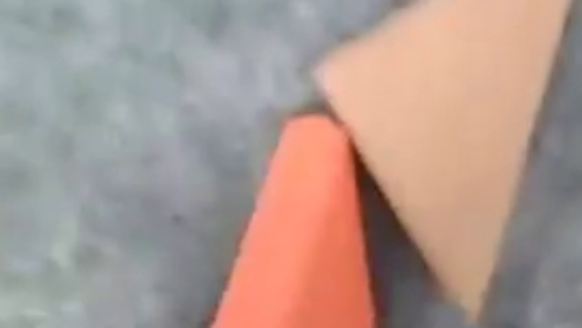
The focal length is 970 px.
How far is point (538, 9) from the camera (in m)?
0.101
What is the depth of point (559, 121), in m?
0.112
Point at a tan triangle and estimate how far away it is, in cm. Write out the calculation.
Pixel: (456, 121)
Endpoints: (334, 50), (540, 110)
Size in the image = √((540 - 334)² + (110 - 50)²) = 215 px
Real size ≈ 2.3 cm
Depth = focal length × real size / size in the image = 970 × 2.3 / 215 = 10.4 cm
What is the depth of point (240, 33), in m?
0.108
